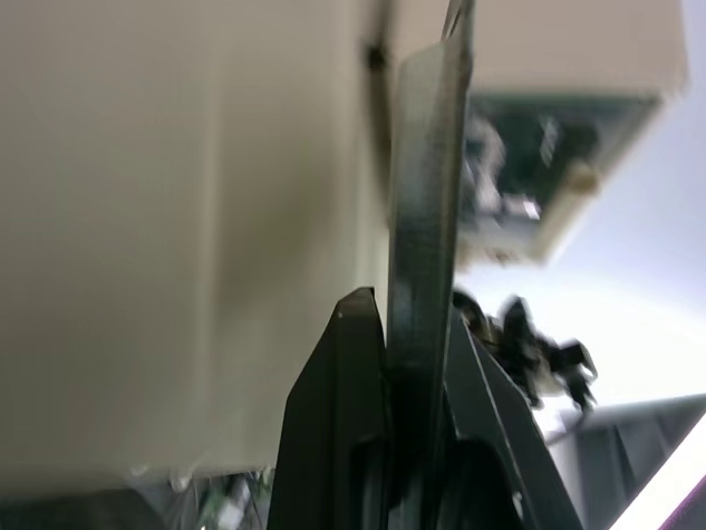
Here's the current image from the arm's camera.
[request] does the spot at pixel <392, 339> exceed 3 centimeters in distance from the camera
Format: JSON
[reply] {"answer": true}
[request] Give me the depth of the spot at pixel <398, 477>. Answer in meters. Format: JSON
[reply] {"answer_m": 0.062}
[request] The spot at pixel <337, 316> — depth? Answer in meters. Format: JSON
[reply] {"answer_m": 0.068}
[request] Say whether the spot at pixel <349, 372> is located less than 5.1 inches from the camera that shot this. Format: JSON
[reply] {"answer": true}
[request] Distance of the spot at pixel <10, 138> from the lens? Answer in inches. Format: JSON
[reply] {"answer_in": 3.1}
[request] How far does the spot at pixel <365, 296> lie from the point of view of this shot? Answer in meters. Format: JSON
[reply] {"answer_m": 0.078}
